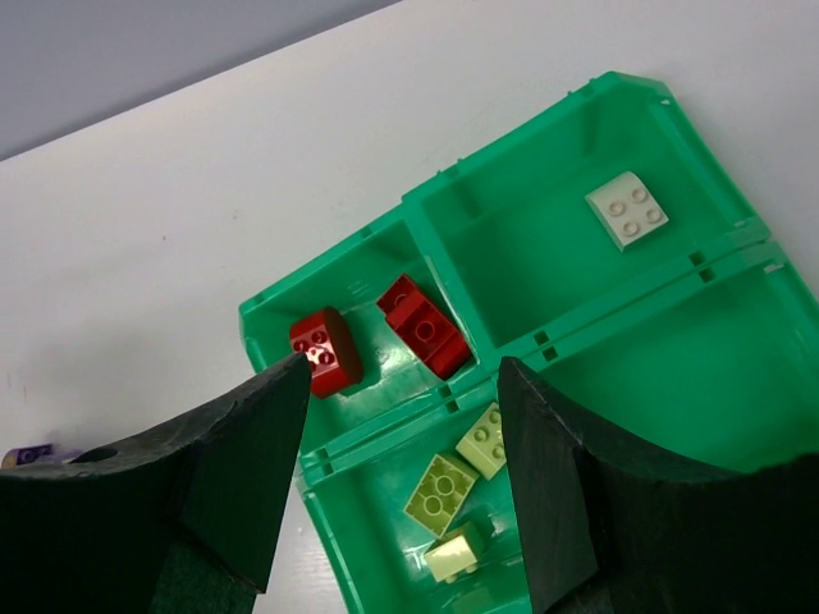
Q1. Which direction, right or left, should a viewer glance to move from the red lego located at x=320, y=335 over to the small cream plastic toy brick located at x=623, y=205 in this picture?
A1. right

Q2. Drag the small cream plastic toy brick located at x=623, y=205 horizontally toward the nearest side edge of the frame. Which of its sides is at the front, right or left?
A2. right

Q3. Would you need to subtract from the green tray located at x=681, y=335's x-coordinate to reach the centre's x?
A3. yes

